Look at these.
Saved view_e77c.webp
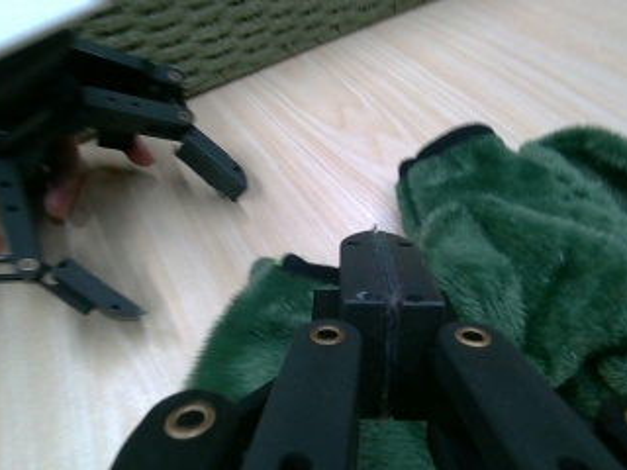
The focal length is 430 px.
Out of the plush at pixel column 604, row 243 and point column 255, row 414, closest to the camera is point column 255, row 414.
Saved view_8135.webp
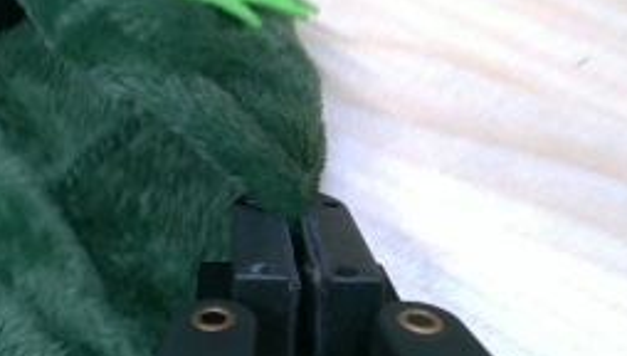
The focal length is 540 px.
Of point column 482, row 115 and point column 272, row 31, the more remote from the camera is point column 482, row 115.
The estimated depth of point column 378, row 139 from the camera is 14.1 centimetres.
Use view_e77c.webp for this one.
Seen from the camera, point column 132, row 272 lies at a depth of 22.4 centimetres.
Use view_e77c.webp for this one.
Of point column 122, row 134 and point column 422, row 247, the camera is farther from point column 122, row 134.
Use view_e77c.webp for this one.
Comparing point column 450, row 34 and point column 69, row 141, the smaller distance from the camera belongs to point column 69, row 141.
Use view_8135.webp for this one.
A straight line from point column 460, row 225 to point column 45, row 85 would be 10.3 centimetres long.
